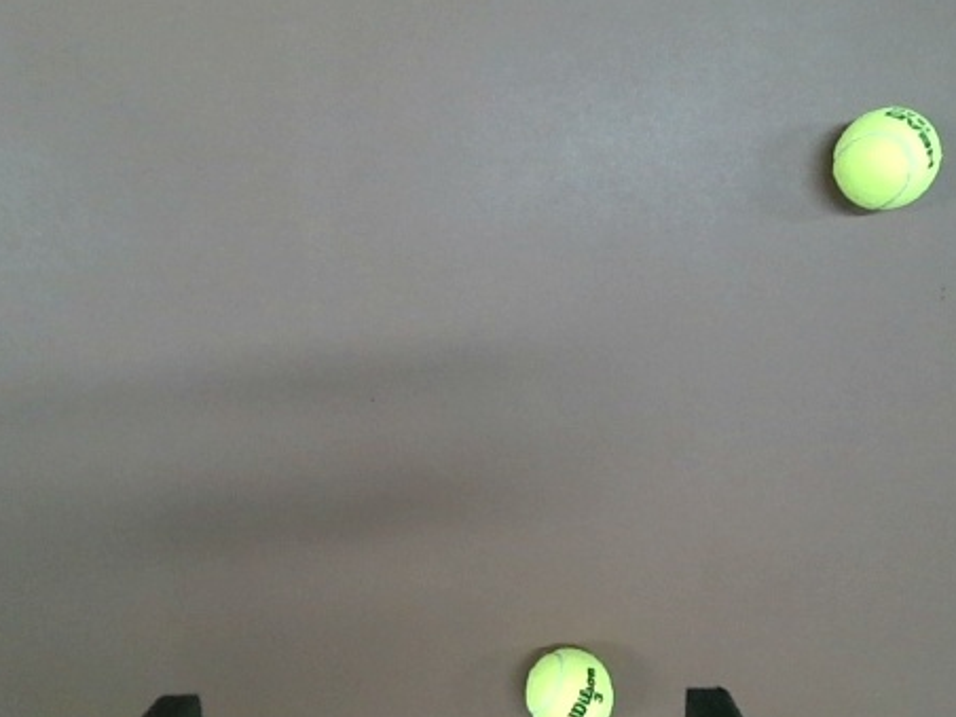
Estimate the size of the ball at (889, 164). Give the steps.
Physical size ~ 6.6 cm
Endpoints: (864, 114), (909, 203)
Size in pixels = sqrt((909 - 864)**2 + (203 - 114)**2) = 100 px
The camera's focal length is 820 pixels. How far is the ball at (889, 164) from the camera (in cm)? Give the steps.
Depth = focal length * physical size / size in pixels = 820 * 6.6 / 100 = 54.1 cm
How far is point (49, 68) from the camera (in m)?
0.58
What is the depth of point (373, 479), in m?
0.64
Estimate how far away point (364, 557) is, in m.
0.65
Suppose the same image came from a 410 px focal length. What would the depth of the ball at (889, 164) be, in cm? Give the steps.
Depth = focal length * physical size / size in pixels = 410 * 6.6 / 100 = 27.1 cm
